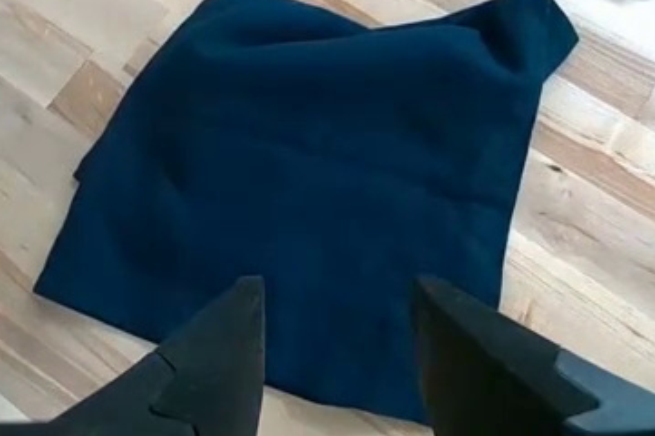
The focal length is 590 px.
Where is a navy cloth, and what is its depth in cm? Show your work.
Position in the image: (305, 171)
Edges: (131, 84), (510, 218)
Span in the image = √((510 - 131)² + (218 - 84)²) = 402 px
Actual span ≈ 21.7 cm
Distance from the camera = focal length × actual span / span in the image = 590 × 21.7 / 402 = 31.8 cm
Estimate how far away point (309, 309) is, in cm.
29.6
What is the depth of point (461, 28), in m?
0.297
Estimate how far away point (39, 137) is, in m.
0.337
